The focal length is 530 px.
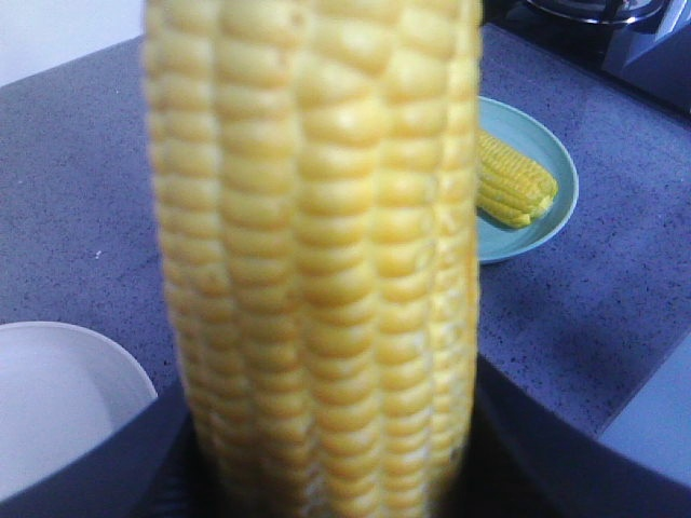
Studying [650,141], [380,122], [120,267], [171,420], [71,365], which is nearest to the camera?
[380,122]

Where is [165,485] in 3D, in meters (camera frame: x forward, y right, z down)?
(0.074, -0.023, 0.034)

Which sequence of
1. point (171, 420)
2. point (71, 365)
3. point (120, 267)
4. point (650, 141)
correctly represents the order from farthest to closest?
point (650, 141)
point (120, 267)
point (71, 365)
point (171, 420)

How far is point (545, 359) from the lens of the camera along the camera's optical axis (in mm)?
356

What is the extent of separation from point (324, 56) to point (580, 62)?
634mm

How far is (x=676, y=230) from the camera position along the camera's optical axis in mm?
437

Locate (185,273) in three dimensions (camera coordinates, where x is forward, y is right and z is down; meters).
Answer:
(0.077, -0.021, 0.005)

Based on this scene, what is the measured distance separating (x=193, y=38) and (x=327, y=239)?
0.029m

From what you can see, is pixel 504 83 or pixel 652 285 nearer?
pixel 652 285

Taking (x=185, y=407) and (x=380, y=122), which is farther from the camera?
(x=185, y=407)

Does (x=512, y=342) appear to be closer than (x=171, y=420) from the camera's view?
No

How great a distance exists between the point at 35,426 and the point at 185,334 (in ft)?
0.958

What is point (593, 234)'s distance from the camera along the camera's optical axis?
433mm

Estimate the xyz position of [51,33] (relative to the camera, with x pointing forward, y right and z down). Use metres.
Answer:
(0.557, -0.290, -0.211)

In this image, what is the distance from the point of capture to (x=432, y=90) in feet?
0.220

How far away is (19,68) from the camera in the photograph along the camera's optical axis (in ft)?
1.836

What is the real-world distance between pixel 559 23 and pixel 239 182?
2.297 ft

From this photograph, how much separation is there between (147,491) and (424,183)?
0.172 feet

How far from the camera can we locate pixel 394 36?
0.062m

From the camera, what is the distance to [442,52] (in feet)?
0.217

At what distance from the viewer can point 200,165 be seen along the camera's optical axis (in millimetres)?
69

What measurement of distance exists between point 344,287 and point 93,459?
43mm

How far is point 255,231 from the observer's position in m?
0.070
